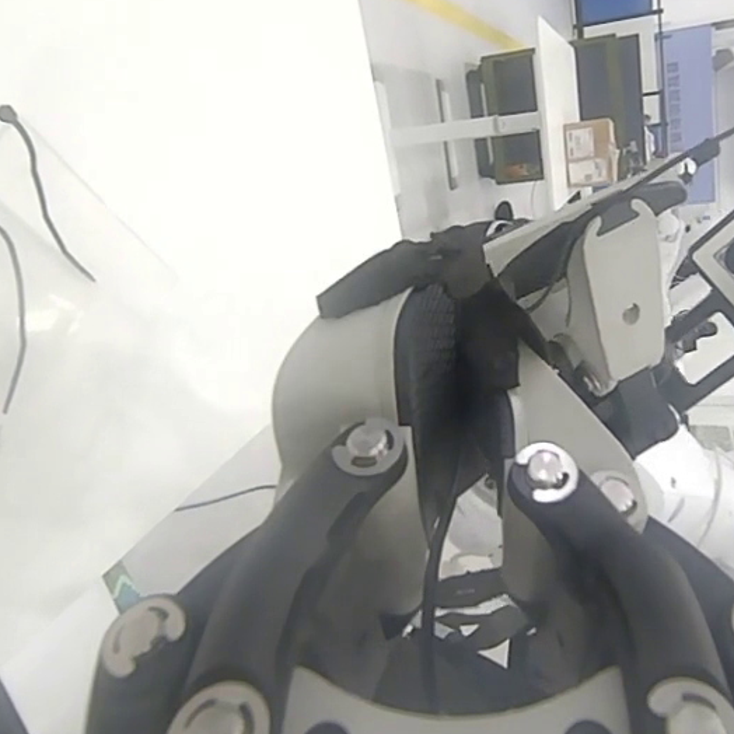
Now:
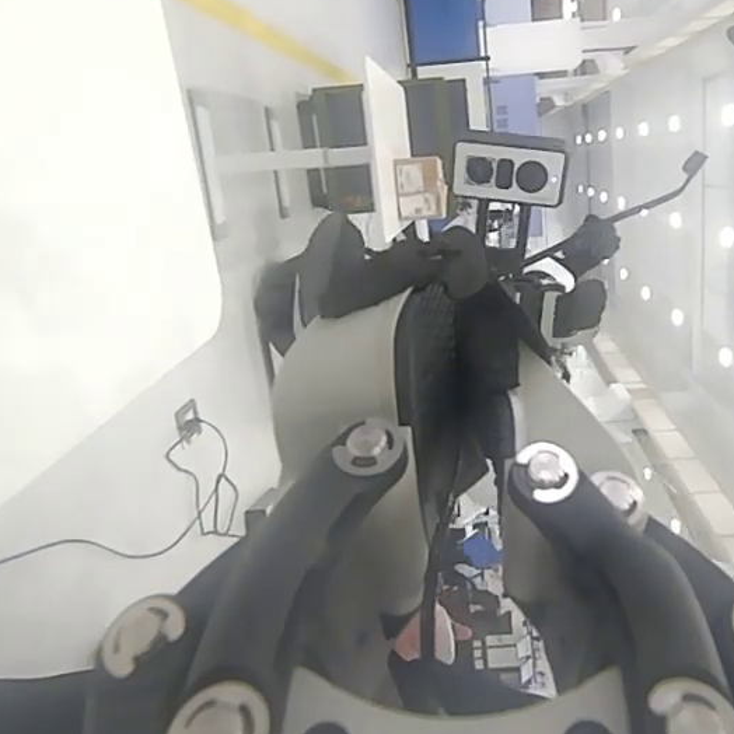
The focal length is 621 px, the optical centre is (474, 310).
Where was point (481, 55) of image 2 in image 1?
[653, 8]
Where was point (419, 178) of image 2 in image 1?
[590, 142]
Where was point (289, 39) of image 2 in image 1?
[456, 9]
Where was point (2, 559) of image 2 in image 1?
[213, 498]
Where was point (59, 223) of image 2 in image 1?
[259, 194]
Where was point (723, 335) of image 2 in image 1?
out of view
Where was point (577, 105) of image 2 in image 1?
out of view
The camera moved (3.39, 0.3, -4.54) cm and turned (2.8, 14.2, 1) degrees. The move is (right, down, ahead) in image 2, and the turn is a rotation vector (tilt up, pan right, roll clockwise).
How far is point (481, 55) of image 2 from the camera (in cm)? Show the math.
Same point in image 1: (653, 8)
Lens distortion: small
Without the rotation = (653, 8) rotated by (-2.8, -14.2, -1) degrees = (488, 54)
Parallax in x = 488 - 481 = 7 px, too small to triangulate
Depth ~ 613.6 cm
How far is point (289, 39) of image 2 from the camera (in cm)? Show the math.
Same point in image 1: (456, 9)
Lens distortion: small
Without the rotation = (456, 9) rotated by (-2.8, -14.2, -1) degrees = (295, 36)
Parallax in x = 295 - 289 = 6 px, too small to triangulate
Depth ~ 303.9 cm
